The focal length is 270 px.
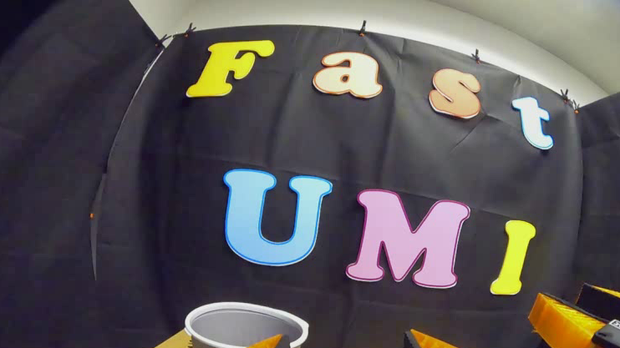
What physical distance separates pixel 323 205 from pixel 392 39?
840 millimetres

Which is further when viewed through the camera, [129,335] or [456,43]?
[456,43]

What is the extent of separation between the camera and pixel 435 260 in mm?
729

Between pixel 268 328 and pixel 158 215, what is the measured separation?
586mm

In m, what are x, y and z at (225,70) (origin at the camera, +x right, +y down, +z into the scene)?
(-0.330, -0.466, 0.931)

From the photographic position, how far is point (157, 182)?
83.0 centimetres

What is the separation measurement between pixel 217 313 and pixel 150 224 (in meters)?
0.504

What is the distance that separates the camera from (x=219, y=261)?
0.774 metres

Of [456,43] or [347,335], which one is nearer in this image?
[347,335]

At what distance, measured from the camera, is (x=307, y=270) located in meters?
0.767

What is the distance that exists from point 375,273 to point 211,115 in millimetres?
810

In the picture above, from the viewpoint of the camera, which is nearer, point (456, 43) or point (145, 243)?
point (145, 243)

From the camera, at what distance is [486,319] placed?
2.154 feet

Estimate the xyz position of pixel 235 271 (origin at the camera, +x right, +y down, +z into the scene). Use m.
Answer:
(-0.245, 0.337, 0.767)

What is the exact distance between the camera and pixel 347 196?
81.3 cm

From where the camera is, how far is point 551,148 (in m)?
0.766

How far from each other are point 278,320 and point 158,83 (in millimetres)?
1064

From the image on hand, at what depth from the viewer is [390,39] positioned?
96.8 cm

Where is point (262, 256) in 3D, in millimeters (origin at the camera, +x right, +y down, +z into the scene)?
(-150, 281, 775)

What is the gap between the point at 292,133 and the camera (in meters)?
0.864

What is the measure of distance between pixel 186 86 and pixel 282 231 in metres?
0.731
